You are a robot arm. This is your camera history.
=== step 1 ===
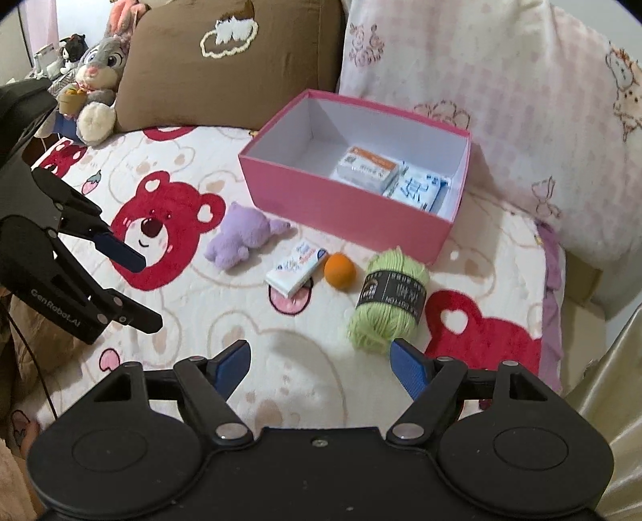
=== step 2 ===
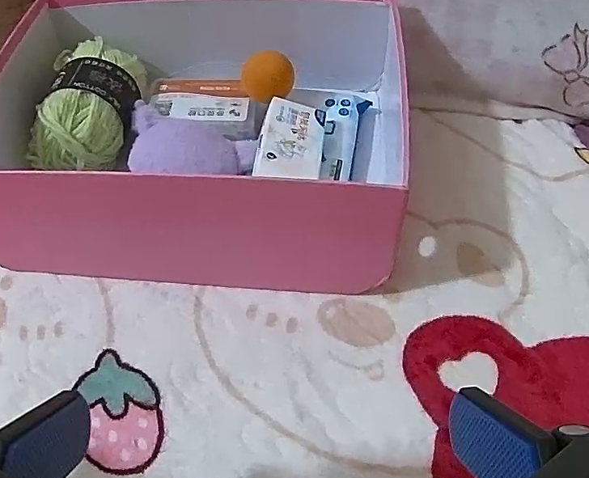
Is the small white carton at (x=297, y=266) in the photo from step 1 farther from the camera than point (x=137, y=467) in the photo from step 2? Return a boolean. True
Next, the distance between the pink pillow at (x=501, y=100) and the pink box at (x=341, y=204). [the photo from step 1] About 30.1cm.
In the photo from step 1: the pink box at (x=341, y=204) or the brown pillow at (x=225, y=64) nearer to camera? The pink box.
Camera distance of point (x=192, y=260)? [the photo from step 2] About 36.6cm.
